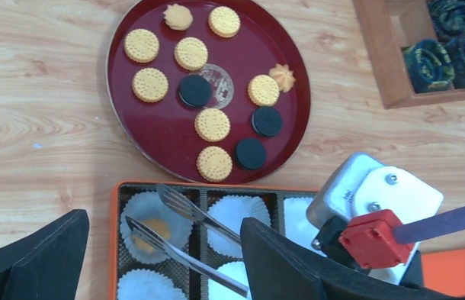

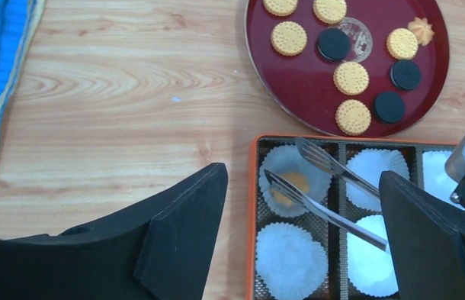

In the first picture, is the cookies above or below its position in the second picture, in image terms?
Below
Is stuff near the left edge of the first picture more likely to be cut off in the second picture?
No
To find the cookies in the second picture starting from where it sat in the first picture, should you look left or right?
Right
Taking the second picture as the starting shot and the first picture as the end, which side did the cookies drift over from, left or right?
Right
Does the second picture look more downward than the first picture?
Yes
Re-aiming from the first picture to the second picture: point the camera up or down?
Down
